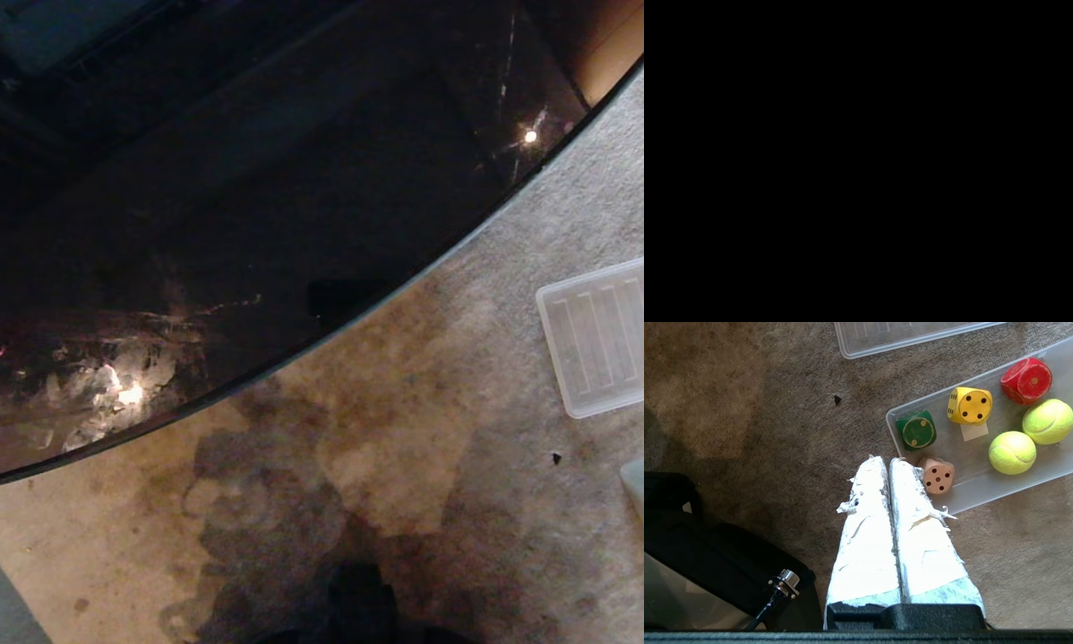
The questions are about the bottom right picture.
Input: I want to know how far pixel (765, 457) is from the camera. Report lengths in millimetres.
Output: 505 millimetres
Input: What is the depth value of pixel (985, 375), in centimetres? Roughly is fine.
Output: 44 centimetres
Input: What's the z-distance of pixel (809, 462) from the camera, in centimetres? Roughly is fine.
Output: 51 centimetres
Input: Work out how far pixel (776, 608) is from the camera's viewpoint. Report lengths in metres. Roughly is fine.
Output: 0.33 metres
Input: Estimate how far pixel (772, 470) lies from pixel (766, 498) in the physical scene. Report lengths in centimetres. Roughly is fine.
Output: 6 centimetres
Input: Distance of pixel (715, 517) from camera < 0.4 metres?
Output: no
